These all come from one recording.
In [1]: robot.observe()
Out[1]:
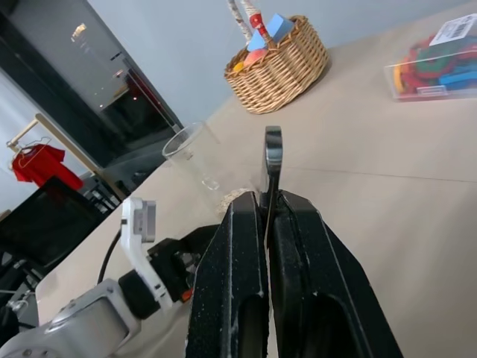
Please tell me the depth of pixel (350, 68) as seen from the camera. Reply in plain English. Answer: Relative to the camera, pixel (350, 68) sits at a depth of 50.8cm.
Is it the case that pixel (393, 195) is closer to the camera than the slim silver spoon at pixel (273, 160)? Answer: nope
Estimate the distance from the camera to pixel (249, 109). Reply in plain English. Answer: The estimated depth of pixel (249, 109) from the camera is 60.1cm.
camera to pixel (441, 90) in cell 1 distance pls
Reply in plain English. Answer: The camera depth at pixel (441, 90) in cell 1 is 31.9cm.
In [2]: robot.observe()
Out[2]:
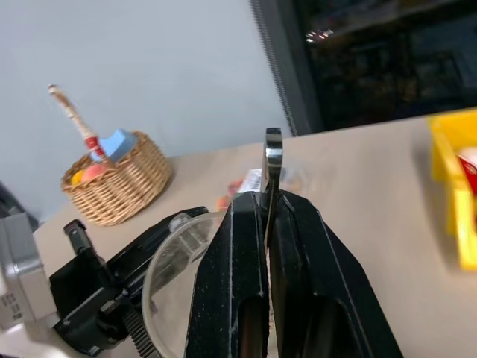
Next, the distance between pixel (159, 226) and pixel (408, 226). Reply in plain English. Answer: The 3D distance between pixel (159, 226) and pixel (408, 226) comes to 27.2cm.
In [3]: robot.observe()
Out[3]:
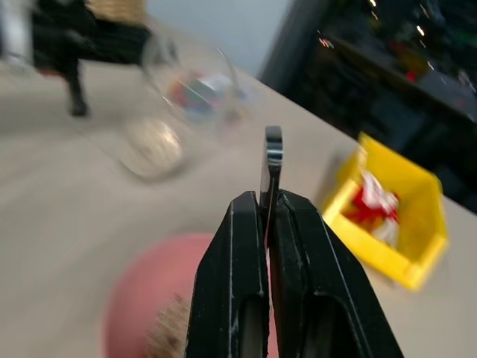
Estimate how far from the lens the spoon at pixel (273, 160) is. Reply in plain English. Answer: The estimated depth of the spoon at pixel (273, 160) from the camera is 6.8cm.
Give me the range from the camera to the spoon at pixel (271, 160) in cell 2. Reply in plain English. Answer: The camera depth at the spoon at pixel (271, 160) in cell 2 is 7.1cm.
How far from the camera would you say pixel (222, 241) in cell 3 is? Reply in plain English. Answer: The camera depth at pixel (222, 241) in cell 3 is 6.9cm.
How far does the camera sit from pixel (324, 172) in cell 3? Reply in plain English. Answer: Along the camera's viewing axis, pixel (324, 172) in cell 3 is 47.0cm out.
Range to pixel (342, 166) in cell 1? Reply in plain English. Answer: Judging by eye, pixel (342, 166) in cell 1 is 34.1cm from the camera.
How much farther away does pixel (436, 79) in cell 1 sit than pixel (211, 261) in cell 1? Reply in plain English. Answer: The distance from the camera to pixel (436, 79) in cell 1 exceeds that to pixel (211, 261) in cell 1 by 25.0cm.
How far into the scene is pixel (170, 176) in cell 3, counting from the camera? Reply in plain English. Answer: Pixel (170, 176) in cell 3 sits 34.8cm from the camera.
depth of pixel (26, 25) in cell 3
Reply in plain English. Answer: The distance between the camera and pixel (26, 25) in cell 3 comes out to 22.5cm.
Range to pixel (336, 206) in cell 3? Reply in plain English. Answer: The camera is separated from pixel (336, 206) in cell 3 by 32.8cm.
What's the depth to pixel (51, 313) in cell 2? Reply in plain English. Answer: Seen from the camera, pixel (51, 313) in cell 2 lies at a depth of 13.6cm.
